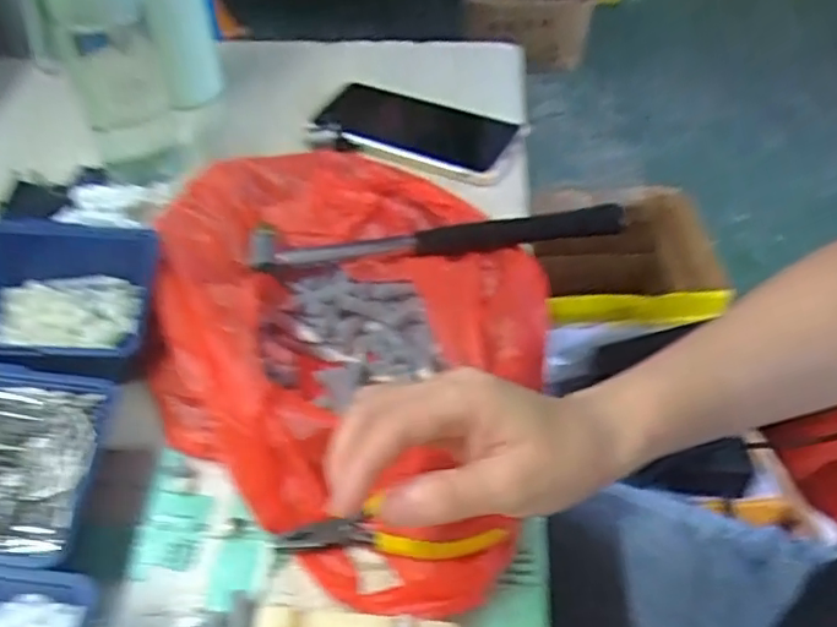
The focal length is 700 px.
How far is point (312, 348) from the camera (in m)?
0.38
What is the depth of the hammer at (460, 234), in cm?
45.2
